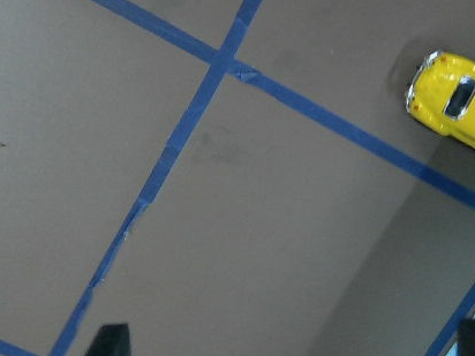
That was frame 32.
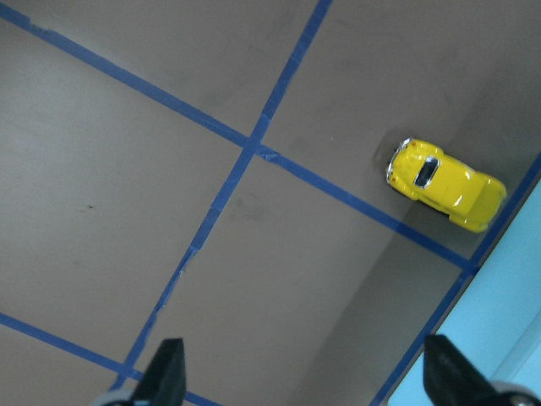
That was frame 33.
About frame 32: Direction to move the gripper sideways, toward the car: right.
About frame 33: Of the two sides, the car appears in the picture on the right.
